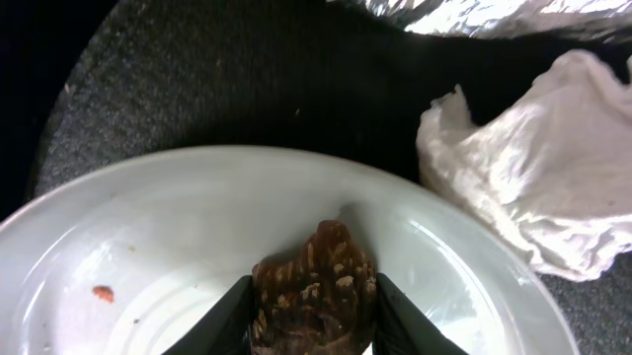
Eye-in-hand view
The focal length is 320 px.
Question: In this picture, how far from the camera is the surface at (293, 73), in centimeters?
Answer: 8.5 cm

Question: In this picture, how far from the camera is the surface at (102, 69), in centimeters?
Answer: 8.5 cm

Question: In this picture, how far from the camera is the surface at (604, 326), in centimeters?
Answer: 10.4 cm

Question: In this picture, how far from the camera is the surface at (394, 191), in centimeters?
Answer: 7.6 cm

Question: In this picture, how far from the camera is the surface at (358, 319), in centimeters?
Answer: 8.1 cm

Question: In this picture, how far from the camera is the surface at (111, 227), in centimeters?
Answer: 9.3 cm

